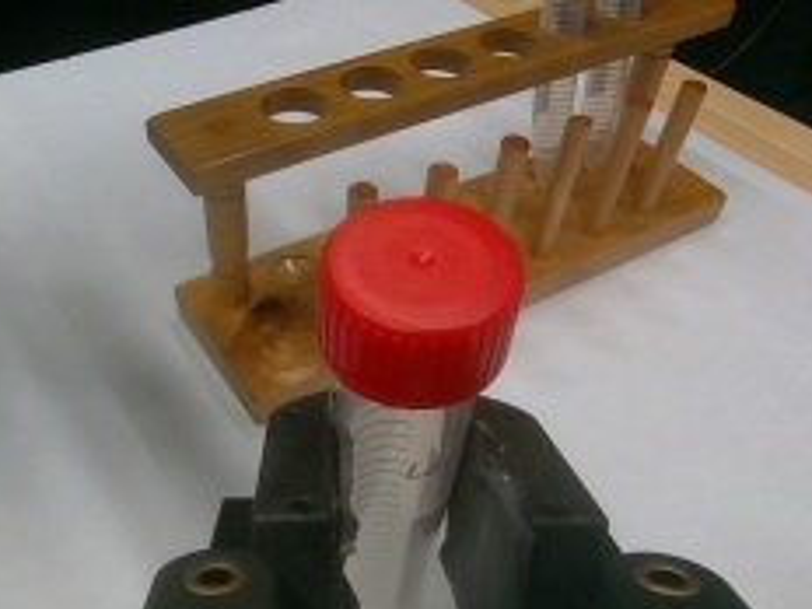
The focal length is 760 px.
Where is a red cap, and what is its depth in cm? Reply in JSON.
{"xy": [421, 264], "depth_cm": 6.2}
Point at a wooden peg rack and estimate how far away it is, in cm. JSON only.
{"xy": [607, 211], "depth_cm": 30.7}
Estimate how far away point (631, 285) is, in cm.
32.0
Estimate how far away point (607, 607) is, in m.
0.070
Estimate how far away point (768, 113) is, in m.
0.455
